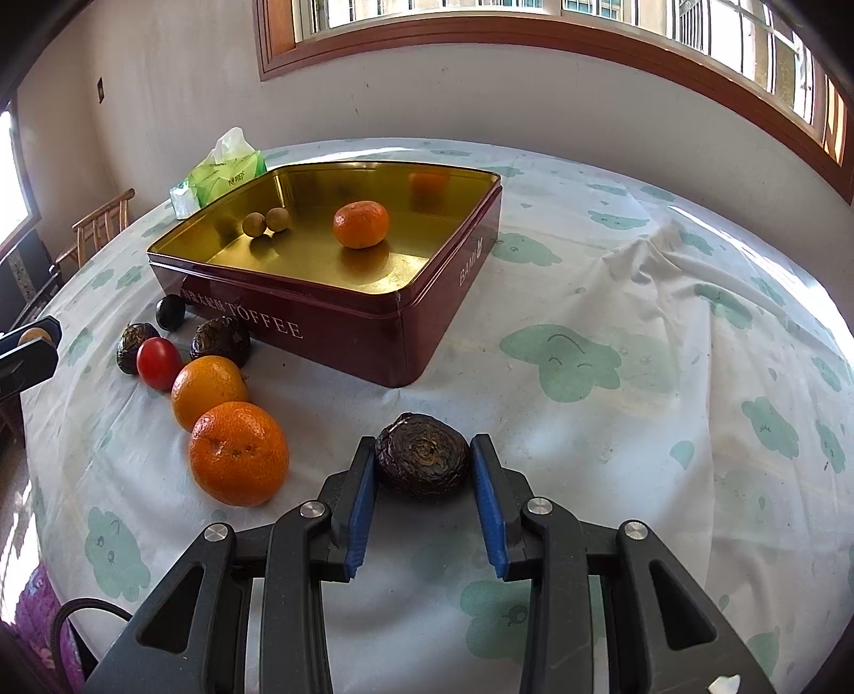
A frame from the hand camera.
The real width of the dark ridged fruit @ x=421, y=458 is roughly 34 mm.
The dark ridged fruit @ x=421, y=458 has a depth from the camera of 106 mm.
